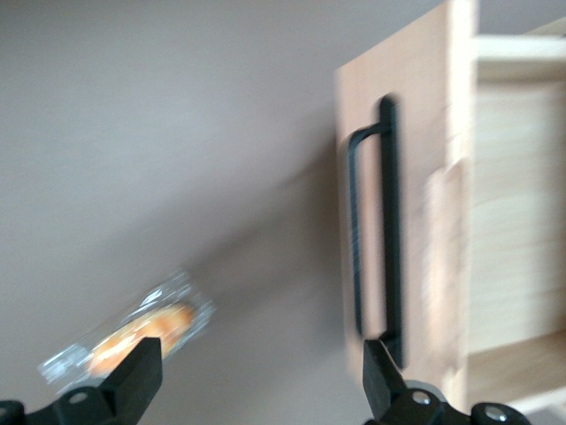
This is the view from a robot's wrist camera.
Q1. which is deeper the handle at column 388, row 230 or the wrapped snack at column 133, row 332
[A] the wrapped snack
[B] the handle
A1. A

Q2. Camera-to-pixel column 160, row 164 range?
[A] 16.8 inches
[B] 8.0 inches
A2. A

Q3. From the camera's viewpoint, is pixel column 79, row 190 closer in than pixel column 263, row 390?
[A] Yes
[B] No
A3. A

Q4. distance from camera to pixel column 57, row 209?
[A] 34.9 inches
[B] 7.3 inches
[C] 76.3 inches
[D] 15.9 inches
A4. D

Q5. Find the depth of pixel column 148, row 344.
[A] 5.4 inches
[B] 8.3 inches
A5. A

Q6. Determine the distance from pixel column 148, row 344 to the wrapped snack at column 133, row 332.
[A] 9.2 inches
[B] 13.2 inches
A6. B

